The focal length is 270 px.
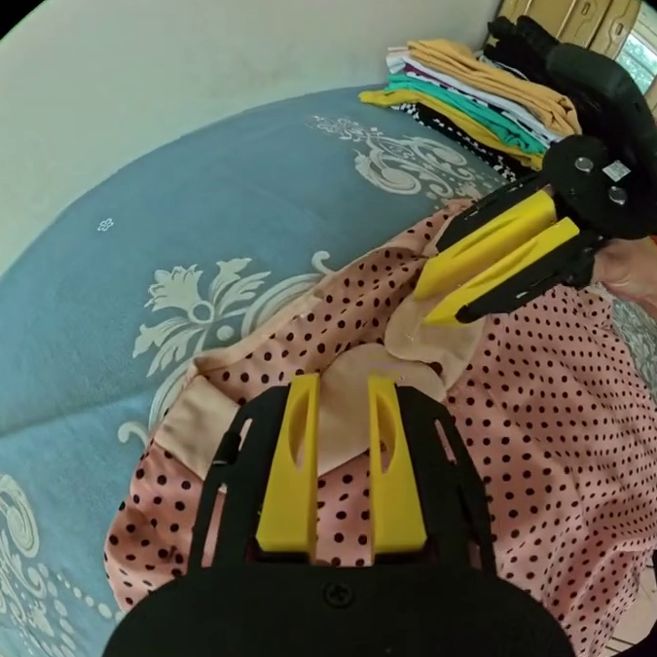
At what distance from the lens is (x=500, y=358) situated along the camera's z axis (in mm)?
246

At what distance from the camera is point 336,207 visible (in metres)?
0.335

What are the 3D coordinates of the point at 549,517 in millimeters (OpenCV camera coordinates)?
(214, 166, 163)

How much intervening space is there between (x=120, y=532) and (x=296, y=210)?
1.214ft

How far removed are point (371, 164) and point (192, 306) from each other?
13.39 inches

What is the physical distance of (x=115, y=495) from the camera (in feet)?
0.536

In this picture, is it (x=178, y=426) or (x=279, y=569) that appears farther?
(x=178, y=426)

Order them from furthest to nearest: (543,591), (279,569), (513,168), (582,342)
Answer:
(513,168) → (582,342) → (543,591) → (279,569)

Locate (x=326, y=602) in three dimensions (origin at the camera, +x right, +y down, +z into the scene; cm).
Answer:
(-0.1, 5.2, 3.5)

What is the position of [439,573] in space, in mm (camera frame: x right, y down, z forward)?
(24, 50, 39)

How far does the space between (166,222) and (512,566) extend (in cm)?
52.8

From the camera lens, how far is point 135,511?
14.8 cm

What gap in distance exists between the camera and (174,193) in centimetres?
33.0

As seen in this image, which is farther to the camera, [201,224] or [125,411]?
[201,224]

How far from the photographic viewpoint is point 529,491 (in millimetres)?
181

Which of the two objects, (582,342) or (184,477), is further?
(582,342)

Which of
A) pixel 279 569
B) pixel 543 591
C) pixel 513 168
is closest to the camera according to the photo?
pixel 279 569

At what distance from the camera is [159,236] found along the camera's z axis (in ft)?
0.959

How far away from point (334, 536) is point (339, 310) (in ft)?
0.617

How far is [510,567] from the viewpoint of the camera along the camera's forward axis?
14.6 centimetres

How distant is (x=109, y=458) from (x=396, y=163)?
54.0 centimetres

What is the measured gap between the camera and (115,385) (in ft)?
0.684

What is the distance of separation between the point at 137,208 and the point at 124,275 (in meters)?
0.121
